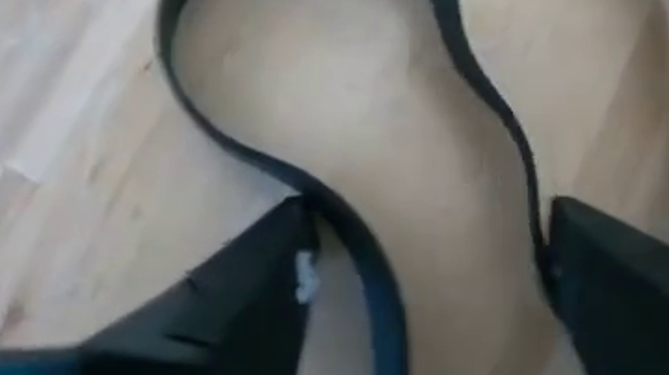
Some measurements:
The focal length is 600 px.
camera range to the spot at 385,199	9.8 centimetres
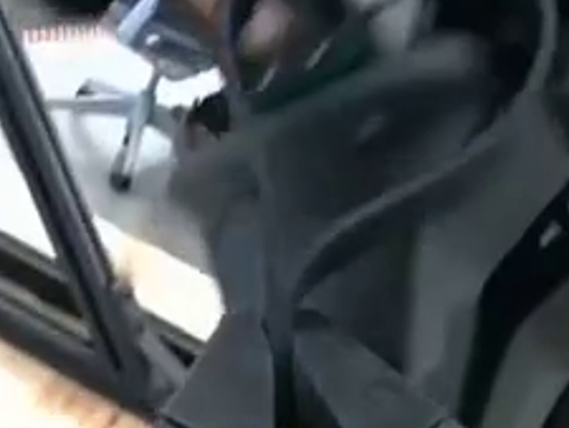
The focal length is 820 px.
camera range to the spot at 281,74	12.5 centimetres
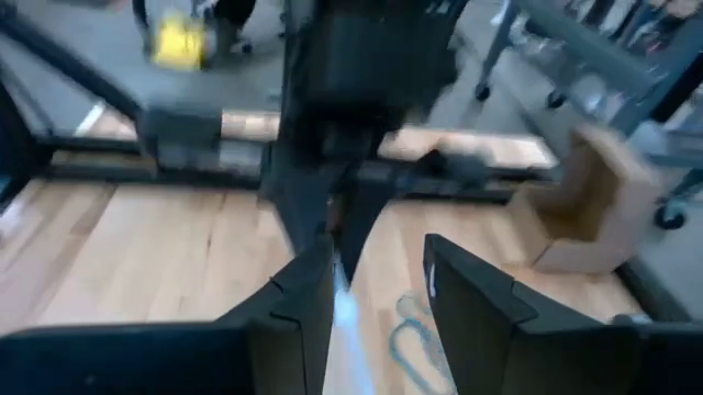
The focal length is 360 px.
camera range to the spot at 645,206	36.3 centimetres
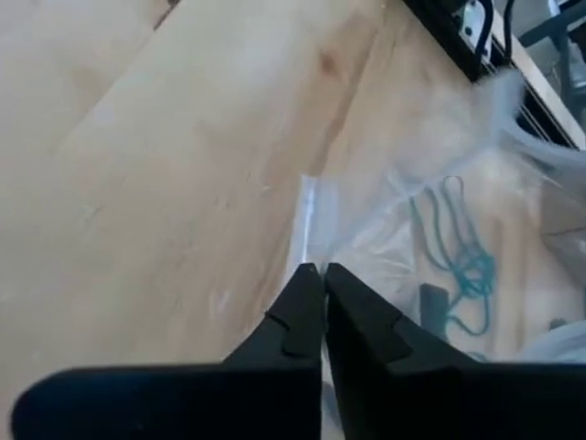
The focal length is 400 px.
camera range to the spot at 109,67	19.0 centimetres
